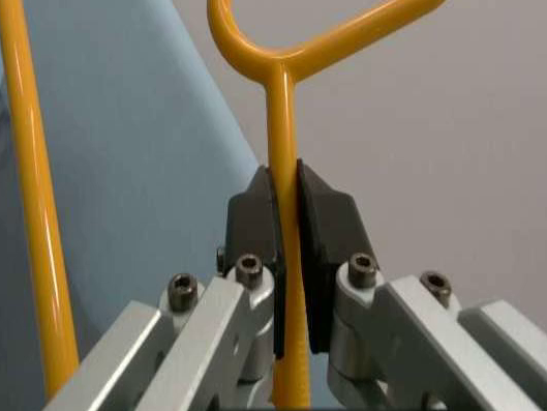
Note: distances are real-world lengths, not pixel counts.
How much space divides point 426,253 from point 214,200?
1.313 ft

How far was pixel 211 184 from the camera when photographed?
2.015 ft

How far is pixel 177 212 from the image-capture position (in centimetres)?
61.4

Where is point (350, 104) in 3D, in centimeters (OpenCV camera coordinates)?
(15.3, -15.4, 68.3)

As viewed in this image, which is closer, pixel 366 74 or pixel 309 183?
pixel 309 183

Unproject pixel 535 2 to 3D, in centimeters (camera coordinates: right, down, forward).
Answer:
(47.0, -27.4, 62.3)

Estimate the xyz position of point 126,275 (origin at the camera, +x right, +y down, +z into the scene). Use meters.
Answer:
(-0.275, 0.098, 0.616)

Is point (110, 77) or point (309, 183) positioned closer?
point (309, 183)

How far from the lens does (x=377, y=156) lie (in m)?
0.670

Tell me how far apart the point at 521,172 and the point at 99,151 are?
0.785 meters

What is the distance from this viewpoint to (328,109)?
691mm

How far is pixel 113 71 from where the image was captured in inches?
25.53

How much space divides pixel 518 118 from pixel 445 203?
0.168 metres

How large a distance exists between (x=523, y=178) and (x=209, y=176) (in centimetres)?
56.3

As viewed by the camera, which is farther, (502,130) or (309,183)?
(502,130)

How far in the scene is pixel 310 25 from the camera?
2.302ft

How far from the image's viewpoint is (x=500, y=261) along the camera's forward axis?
0.622 m

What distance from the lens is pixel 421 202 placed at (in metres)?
0.652

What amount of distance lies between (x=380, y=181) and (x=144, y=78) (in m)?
0.485

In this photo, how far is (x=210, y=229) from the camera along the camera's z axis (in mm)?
606

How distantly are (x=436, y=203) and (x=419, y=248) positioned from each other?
7.2cm
